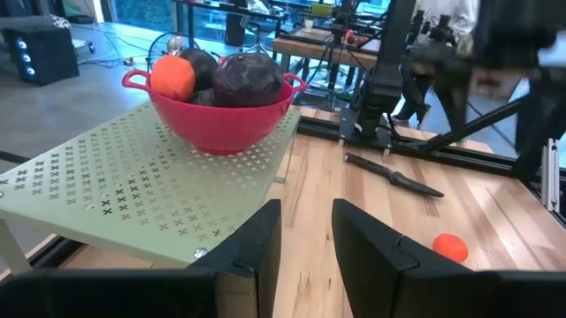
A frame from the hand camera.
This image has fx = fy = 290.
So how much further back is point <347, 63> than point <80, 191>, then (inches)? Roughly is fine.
60 inches.

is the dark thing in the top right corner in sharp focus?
no, it looks blurry.

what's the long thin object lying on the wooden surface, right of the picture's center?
it looks like a dark knife.

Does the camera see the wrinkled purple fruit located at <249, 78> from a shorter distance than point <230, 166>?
Yep.

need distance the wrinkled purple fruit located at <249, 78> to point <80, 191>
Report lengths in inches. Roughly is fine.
7 inches.

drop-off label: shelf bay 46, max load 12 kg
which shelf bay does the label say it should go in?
it should go in shelf bay 46.

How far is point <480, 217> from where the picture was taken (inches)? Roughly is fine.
20 inches.

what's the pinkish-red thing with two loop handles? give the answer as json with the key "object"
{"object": "bowl"}

